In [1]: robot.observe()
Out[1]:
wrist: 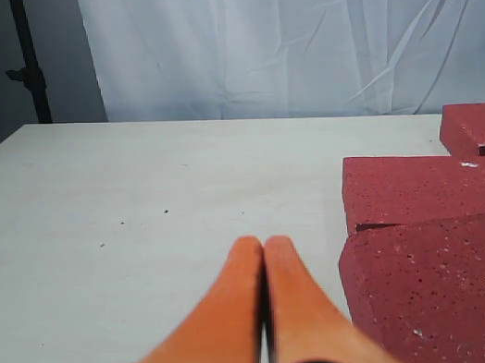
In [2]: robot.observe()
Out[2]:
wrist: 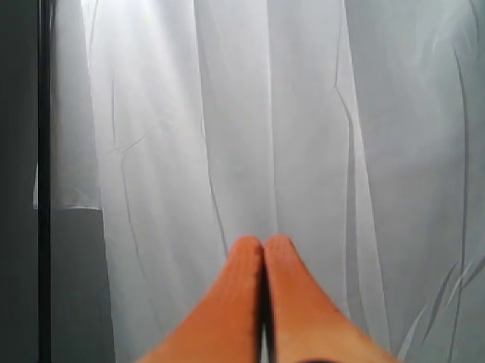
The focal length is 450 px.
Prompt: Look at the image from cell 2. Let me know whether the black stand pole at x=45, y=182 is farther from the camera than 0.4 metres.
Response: Yes.

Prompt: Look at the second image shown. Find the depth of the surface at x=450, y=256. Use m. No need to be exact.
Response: 0.72 metres.

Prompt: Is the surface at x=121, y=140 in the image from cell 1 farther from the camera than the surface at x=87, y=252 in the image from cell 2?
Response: No.

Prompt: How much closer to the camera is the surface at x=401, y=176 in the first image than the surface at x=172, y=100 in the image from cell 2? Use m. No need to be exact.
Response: 0.30 metres.

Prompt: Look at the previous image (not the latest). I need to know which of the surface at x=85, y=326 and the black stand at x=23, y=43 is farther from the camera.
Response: The black stand at x=23, y=43.

